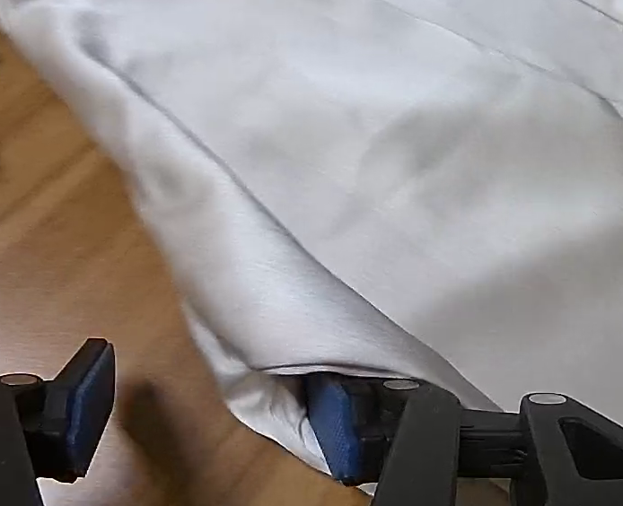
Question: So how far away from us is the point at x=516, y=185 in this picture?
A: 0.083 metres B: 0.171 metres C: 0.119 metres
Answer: B: 0.171 metres

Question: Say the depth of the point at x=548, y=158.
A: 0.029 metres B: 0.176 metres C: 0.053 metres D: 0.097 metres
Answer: B: 0.176 metres

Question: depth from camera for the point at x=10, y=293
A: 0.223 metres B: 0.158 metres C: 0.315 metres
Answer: B: 0.158 metres

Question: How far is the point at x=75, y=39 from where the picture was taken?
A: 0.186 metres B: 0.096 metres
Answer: A: 0.186 metres

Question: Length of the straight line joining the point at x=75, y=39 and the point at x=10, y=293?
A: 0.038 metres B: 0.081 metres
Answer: B: 0.081 metres

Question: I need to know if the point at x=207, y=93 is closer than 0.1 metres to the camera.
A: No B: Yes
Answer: A: No

